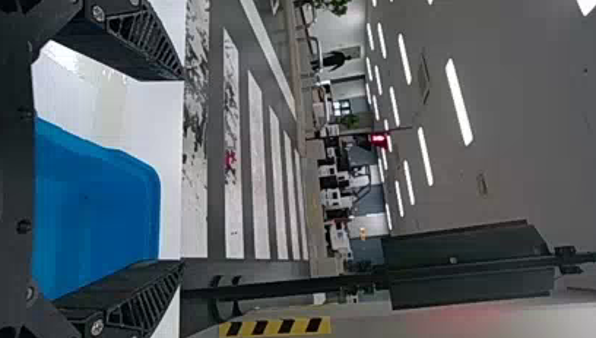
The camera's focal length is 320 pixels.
- From this vantage point, how far off is the spot at pixel column 455, row 15 (metres)?
- 4.22 meters.
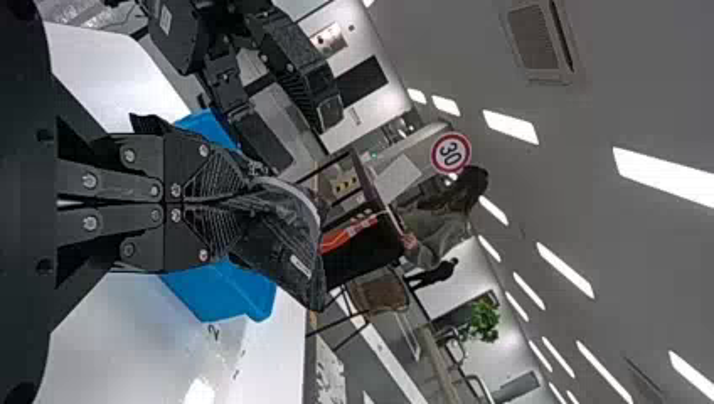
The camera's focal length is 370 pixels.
- From this vantage point, how far off is the spot at pixel column 403, row 381 (metres)?
- 4.45 meters.
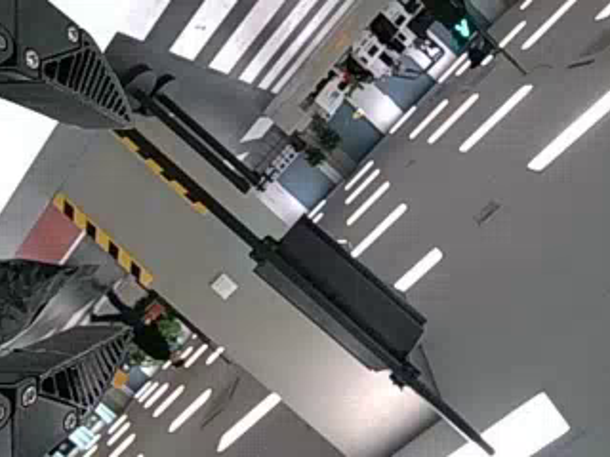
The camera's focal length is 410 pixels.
- From this vantage point, how far off is the spot at pixel column 414, row 25 (metres)?
- 8.88 meters.
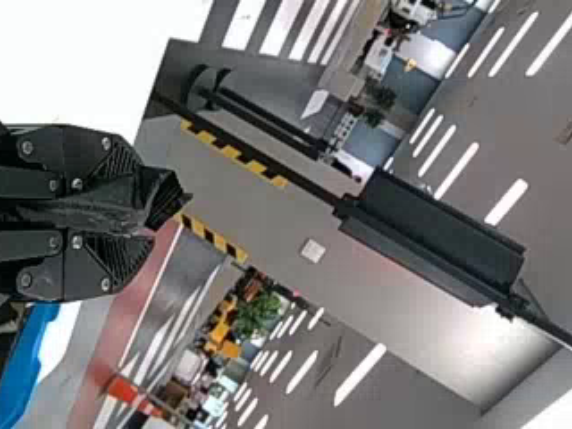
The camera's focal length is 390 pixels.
- From this vantage point, how far off is the spot at pixel column 401, row 120 (metres)?
- 12.26 meters.
